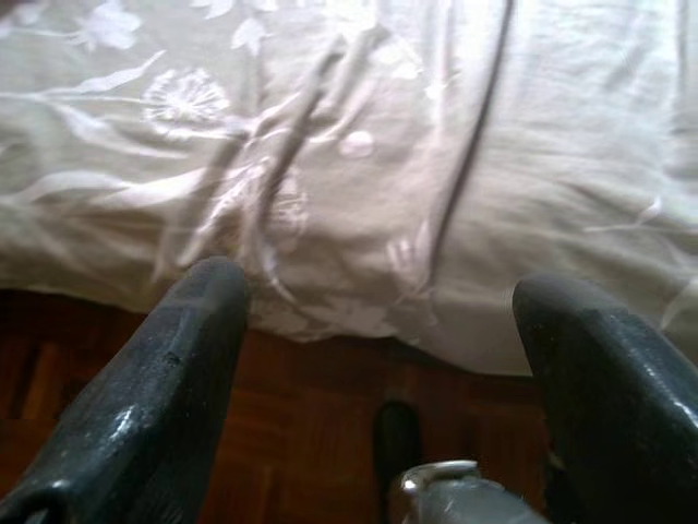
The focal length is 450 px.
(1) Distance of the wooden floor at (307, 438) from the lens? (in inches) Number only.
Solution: 27.8
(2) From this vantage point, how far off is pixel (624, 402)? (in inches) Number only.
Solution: 2.5
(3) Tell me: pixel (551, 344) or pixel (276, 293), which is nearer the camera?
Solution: pixel (551, 344)
